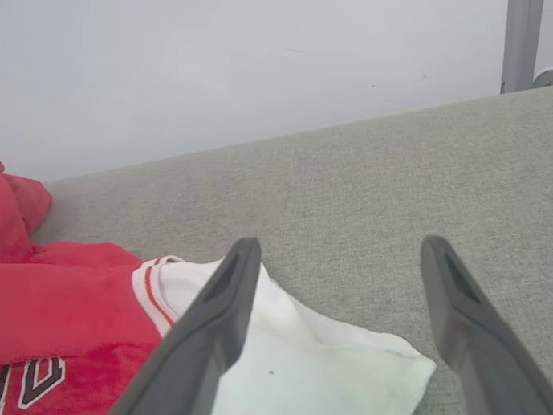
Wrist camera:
- If you measured straight from the spot at pixel x=420, y=174 to the spot at pixel x=142, y=4 with a ruler, what would you get? Use a full sentence.
- The distance from the spot at pixel x=420, y=174 to the spot at pixel x=142, y=4 is 373 mm.
- I'm trying to figure out if the spot at pixel x=420, y=174 or the spot at pixel x=114, y=91 is closer to the camera. Which? Use a full sentence.
- Of the two, the spot at pixel x=420, y=174 and the spot at pixel x=114, y=91, the one nearest the camera is the spot at pixel x=420, y=174.
- Of the spot at pixel x=286, y=285 and the spot at pixel x=156, y=221, which one is farther from the camera? Use a full sentence.
- In terms of distance to the camera, between the spot at pixel x=156, y=221 and the spot at pixel x=286, y=285 the larger belongs to the spot at pixel x=156, y=221.
- What distance is the spot at pixel x=27, y=31 from the camera at? Use a full sentence.
- The camera sees the spot at pixel x=27, y=31 at a depth of 484 mm.
- need distance the spot at pixel x=286, y=285 to the spot at pixel x=156, y=221
Reply in plain English.
- Straight-line distance, the spot at pixel x=286, y=285 to the spot at pixel x=156, y=221: 133 mm.
